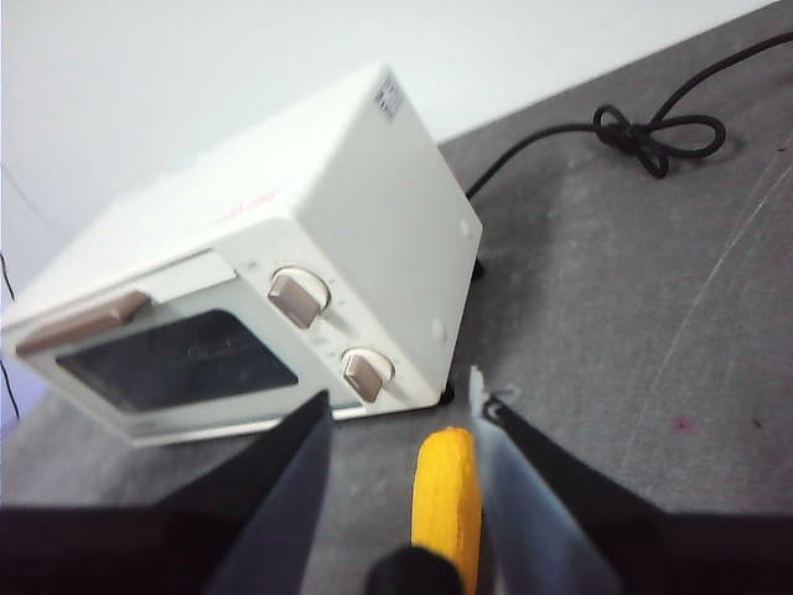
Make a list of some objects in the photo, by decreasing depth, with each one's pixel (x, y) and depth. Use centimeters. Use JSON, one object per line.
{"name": "yellow plastic object", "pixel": [446, 497], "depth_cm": 32.1}
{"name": "white toaster oven", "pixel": [330, 243], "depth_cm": 31.3}

